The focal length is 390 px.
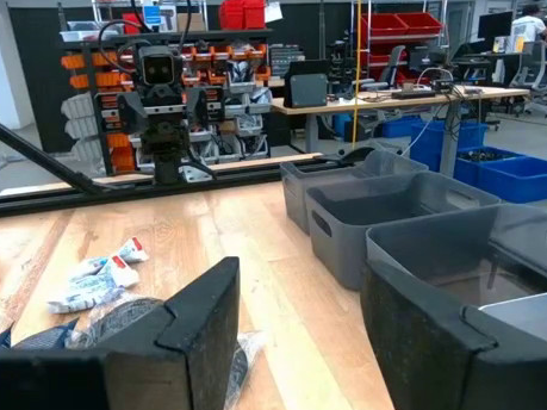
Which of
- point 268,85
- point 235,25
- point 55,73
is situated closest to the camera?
point 235,25

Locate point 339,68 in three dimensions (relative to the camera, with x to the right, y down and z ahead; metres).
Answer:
(0.467, -0.979, 2.777)

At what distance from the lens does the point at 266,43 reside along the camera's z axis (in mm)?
2235

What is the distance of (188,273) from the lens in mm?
464

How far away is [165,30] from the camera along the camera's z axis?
2253mm

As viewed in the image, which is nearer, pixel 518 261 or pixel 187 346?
pixel 187 346

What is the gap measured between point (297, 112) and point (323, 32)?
103.46 inches

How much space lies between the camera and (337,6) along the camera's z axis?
438.8 cm

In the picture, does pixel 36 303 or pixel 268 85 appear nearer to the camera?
pixel 36 303

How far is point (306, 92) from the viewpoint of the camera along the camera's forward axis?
228.5 cm

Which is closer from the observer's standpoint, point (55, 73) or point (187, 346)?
point (187, 346)

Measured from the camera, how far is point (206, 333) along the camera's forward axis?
0.225 ft

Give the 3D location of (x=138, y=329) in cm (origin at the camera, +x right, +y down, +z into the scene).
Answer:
(-2.3, 2.1, 6.4)

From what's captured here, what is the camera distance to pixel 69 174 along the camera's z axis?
675mm

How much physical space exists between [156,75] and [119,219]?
238 millimetres

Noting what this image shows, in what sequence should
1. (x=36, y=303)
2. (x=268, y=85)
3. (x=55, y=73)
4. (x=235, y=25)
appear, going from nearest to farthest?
(x=36, y=303) → (x=235, y=25) → (x=268, y=85) → (x=55, y=73)

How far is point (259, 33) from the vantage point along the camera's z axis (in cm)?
214.9

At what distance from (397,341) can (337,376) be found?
25.8 cm

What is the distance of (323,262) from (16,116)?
4.47 metres

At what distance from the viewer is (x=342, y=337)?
35.4 cm

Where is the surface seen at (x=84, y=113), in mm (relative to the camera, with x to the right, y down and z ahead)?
(-1224, -588, 2427)

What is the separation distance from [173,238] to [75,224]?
7.33 inches

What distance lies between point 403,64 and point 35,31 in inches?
133.79
